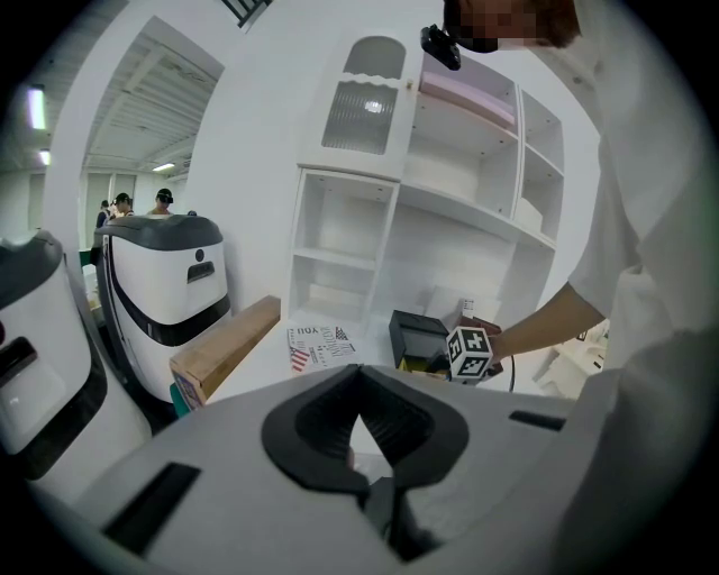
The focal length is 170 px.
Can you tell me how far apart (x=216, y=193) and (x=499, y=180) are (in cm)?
143.3

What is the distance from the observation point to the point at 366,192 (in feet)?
1.797

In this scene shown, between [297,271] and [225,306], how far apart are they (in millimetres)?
597

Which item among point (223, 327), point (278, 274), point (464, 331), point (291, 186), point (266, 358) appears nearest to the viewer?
point (464, 331)

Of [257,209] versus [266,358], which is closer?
[266,358]

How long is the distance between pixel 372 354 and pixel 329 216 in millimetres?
582

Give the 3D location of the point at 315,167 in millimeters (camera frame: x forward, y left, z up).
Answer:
(414, 123, 331)

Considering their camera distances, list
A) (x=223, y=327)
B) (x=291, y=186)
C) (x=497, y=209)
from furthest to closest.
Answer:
1. (x=291, y=186)
2. (x=223, y=327)
3. (x=497, y=209)

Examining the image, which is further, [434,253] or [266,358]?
[434,253]

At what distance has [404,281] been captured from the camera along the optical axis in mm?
768

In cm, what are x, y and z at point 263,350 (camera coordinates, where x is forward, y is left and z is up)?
(40.1, 25.5, -17.7)

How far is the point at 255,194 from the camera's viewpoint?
0.744m

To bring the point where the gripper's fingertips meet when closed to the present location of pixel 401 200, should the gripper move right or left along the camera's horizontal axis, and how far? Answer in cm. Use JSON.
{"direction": "right", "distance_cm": 15.7}

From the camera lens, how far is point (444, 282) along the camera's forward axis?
75.5 cm

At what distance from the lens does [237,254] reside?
2.787 feet

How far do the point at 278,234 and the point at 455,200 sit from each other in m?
0.782

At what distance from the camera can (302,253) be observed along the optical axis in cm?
49.1

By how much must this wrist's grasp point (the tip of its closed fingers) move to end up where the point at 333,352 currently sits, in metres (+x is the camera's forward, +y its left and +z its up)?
(0.306, 0.075, -0.120)

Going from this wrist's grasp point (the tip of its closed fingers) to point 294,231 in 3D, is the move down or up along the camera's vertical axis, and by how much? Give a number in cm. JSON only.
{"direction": "up", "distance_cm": 21.0}

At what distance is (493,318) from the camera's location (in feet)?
2.436

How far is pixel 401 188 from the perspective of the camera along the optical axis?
46.2 centimetres

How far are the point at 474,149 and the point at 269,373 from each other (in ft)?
3.471

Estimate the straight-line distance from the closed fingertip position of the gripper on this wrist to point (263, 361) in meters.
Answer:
0.380

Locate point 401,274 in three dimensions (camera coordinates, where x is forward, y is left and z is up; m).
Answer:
(0.761, -0.196, 0.047)

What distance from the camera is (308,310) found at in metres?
0.652

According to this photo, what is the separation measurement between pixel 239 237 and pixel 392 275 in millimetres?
856
